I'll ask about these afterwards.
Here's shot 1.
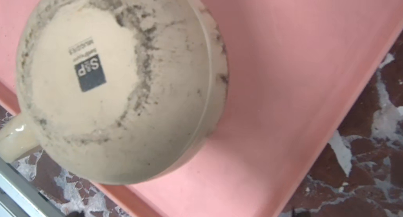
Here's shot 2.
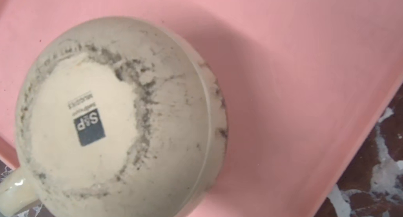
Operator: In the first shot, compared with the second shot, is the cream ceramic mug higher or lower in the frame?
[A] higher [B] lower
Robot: A
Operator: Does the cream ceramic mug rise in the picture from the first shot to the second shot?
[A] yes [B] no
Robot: B
